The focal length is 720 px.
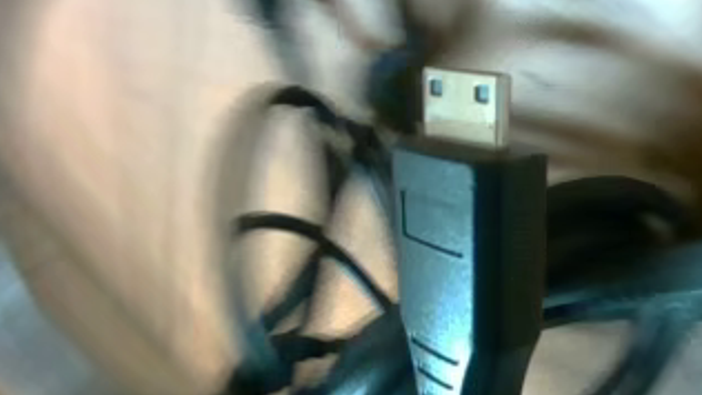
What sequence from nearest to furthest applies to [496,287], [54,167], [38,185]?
1. [496,287]
2. [54,167]
3. [38,185]

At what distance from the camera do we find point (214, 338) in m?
0.567

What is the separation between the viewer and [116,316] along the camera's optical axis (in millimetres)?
841

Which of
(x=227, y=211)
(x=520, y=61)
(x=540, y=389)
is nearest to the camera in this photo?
(x=520, y=61)

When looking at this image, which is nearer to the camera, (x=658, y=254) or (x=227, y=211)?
(x=658, y=254)

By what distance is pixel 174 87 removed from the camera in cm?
31.5

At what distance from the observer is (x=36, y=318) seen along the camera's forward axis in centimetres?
82.2

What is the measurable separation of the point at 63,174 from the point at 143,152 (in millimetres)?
202

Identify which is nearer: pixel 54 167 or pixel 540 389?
pixel 540 389

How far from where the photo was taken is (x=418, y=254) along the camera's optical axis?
7.3cm

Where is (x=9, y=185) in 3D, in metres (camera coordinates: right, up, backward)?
(-0.346, 0.011, -0.812)

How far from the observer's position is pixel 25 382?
79.6cm

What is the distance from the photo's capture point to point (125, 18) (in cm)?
30.7

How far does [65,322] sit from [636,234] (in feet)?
2.599

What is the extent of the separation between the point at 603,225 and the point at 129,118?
0.299 metres

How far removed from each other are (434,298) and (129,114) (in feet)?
1.080

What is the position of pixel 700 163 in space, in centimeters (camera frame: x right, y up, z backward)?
(7.0, 0.7, -13.5)

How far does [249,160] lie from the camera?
0.989 ft

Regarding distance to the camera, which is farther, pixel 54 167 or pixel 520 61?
pixel 54 167

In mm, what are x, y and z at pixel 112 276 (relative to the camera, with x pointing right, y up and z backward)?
(-218, -75, -714)

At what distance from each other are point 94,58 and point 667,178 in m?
0.292

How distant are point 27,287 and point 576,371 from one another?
74.1cm

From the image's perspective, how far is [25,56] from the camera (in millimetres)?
450
